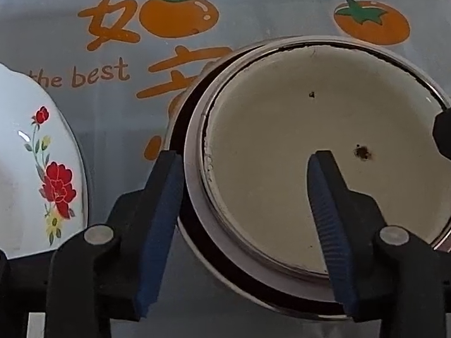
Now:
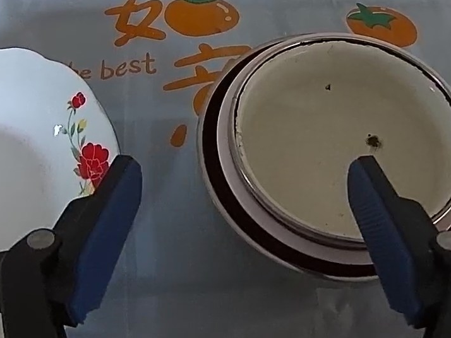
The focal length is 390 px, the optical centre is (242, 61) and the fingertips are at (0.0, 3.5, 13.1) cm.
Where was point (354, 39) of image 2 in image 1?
[339, 42]
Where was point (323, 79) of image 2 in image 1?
[305, 86]
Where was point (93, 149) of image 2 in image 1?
[56, 169]
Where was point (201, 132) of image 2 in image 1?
[169, 148]
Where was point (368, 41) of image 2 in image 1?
[355, 44]
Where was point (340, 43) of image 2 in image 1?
[323, 47]
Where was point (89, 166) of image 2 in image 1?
[53, 188]
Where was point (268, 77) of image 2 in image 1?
[243, 86]
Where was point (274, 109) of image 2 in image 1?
[252, 119]
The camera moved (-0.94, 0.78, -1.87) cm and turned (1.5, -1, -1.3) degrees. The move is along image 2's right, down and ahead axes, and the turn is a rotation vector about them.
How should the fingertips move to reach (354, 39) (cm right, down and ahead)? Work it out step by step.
Same point in image 1: (339, 42)
Lens distortion: small
With the camera's turn undone = (339, 42) rotated by (-1.5, 1, 1.3) degrees = (346, 54)
Parallax in y = 54 - 39 = 15 px
Pixels from centre = 54 - 61 = -7 px
Depth = (focal length × move down - pixels from centre × move ahead) / parallax = (390 × 0.78 - (-7) × (-1.87)) / 15 = (304.2 - 13.09) / 15 = 291.11 / 15 = 19.4 cm
Right of the camera ≈ 5.8 cm
Down from the camera ≈ -1.1 cm
From the fingertips = (right, down, depth) - fingertips = (5.8, -1.1, 19.4) - (0.0, 3.5, 13.1) = (5.8, -4.6, 6.3) cm
Between the fingers? no
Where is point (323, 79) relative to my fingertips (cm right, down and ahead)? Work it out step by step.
Same point in image 1: (305, 86)
Lens distortion: small
With the camera's turn undone = (305, 86) rotated by (-1.5, 1, 1.3) degrees = (311, 98)
Parallax in y = 98 - 79 = 19 px
Pixels from centre = 98 - 61 = 37 px
Depth = (focal length × move down - pixels from centre × move ahead) / parallax = (390 × 0.78 - 37 × (-1.87)) / 19 = (304.2 - (-69.19)) / 19 = 373.39 / 19 = 19.7 cm
Right of the camera = (x - centre x) × depth / focal length = (323 - 242) × 19.7 / 390 = 4.1 cm
Down from the camera = (y - centre y) × depth / focal length = (79 - 61) × 19.7 / 390 = 0.9 cm
From the fingertips = (right, down, depth) - fingertips = (4.1, 0.9, 19.7) - (0.0, 3.5, 13.1) = (4.1, -2.6, 6.6) cm
Between the fingers? no
